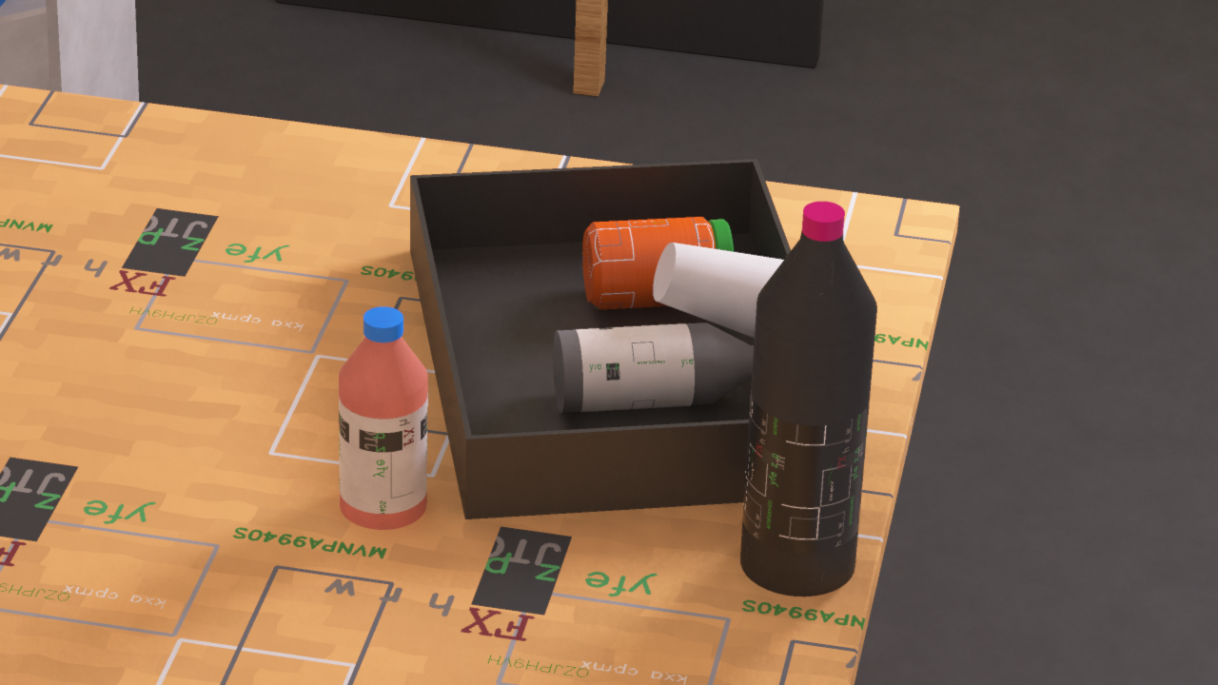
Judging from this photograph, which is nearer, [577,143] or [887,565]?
[887,565]

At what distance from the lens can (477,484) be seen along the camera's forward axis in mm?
2854

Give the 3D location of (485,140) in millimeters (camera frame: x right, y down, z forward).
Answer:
(-156, -256, 4707)

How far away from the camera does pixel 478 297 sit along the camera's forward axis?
10.291 ft

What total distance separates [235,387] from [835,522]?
0.539 m

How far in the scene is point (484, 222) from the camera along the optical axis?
125.69 inches

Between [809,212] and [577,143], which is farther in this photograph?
[577,143]

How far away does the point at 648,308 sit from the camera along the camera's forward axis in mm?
3131

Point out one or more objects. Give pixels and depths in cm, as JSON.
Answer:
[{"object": "bottle", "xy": [647, 366], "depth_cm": 296.1}]

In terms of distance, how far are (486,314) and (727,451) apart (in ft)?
1.075

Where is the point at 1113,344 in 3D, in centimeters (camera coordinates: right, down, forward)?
(59.0, 0.3, 435.1)

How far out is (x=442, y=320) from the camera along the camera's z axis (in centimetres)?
297.1

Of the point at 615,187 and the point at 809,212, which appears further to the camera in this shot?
the point at 615,187

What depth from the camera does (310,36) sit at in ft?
16.154

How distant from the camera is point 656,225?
310.2cm

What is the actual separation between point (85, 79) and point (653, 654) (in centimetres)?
186.2

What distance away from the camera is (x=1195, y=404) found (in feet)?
13.942

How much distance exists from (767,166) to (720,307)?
1.706 m
